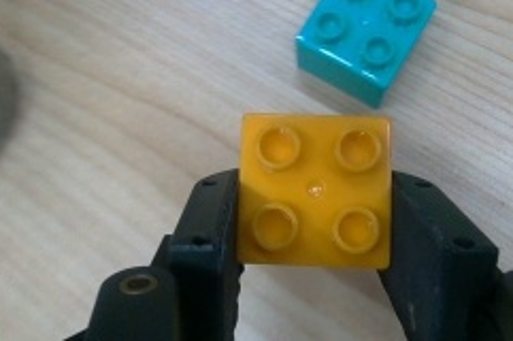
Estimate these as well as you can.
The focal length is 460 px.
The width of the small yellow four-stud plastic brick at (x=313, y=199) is 0.032 metres.
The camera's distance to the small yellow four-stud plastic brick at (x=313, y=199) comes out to 0.100 metres.
